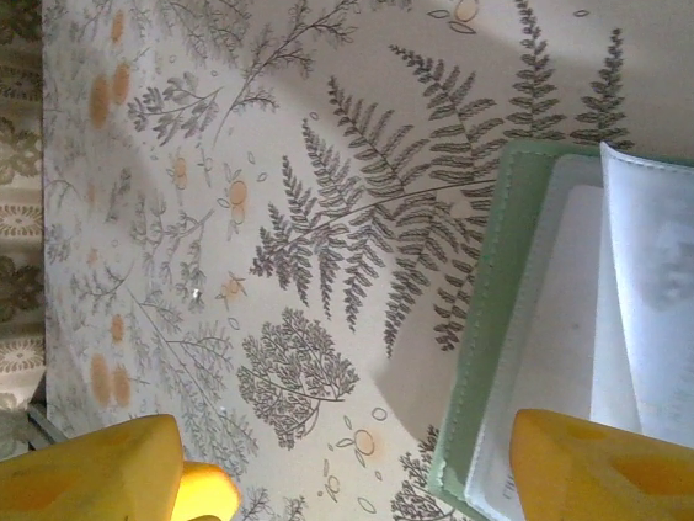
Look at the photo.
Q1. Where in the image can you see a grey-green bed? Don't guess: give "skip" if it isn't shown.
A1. skip

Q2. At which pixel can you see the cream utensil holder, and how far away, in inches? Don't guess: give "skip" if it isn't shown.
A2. skip

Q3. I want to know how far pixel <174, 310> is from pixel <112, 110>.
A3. 6.1 inches

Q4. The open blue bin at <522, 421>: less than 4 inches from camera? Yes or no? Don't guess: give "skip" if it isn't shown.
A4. skip

